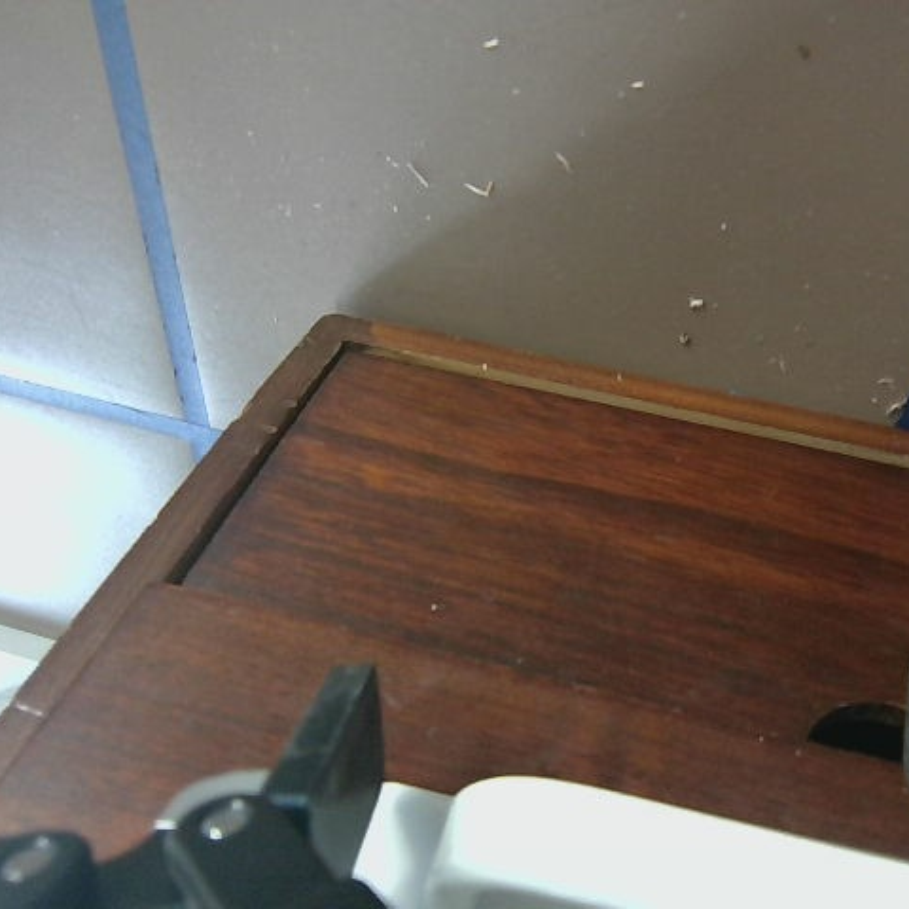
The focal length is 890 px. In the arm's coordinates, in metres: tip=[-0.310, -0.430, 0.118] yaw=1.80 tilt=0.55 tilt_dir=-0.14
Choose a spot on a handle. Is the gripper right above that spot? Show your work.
Handle: pixel (605, 834)
Going straight down, the gripper lands at: (721, 309)
Error right in the picture ~ -0.004 m
Error up in the picture ~ -0.029 m
Picture right, in the arm's axes = (cos(yaw), sin(yaw)) = (cos(1.80), sin(1.80)) = (-0.227, 0.974)
Picture up, in the arm's axes = (-sin(yaw), cos(yaw)) = (-0.974, -0.227)
Move = error right * picture right + error up * picture up = -0.004 * (-0.227, 0.974) + (-0.029) * (-0.974, -0.227) = (0.029, 0.003) m
New position = tip + move = (-0.310, -0.430) + (0.029, 0.003) = (-0.281, -0.427) m
Distance to move = sqrt(0.029**2 + 0.003**2) = 0.029 m
Lined up (within 0.02 m)? 0.029 >= 0.02, so no
